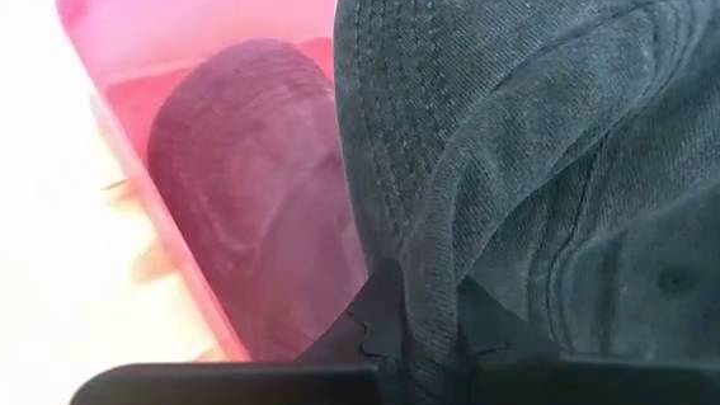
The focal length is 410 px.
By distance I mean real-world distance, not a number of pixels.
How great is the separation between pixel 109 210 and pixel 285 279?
9.5cm

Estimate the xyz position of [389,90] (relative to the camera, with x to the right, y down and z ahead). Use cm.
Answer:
(0.8, -2.9, 10.6)

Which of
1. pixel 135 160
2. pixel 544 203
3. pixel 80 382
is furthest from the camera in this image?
pixel 135 160

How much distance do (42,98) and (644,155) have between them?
0.861 ft

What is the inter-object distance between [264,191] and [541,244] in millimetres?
118

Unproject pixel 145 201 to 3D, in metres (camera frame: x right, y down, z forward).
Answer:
(-0.106, -0.001, 0.206)

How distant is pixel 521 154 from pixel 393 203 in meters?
0.037

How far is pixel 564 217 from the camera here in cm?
14.6

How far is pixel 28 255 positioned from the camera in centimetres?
18.0

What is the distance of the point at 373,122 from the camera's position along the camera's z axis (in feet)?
0.349

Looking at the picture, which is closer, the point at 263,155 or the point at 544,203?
the point at 544,203

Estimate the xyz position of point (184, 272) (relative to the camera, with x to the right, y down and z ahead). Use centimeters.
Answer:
(-8.8, 3.5, 20.8)

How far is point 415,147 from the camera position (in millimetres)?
103

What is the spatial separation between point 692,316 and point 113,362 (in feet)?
0.815

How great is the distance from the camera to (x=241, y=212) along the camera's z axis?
187mm

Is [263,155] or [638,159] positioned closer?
[638,159]

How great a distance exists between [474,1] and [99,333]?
19.9cm

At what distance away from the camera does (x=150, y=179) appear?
20.1 cm

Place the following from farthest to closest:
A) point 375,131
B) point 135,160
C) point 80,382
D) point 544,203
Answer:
point 135,160
point 80,382
point 544,203
point 375,131

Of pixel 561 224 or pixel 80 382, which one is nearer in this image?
pixel 561 224

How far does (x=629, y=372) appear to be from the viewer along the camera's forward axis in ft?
0.113

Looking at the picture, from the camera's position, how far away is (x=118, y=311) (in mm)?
190

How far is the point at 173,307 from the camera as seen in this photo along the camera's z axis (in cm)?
20.1
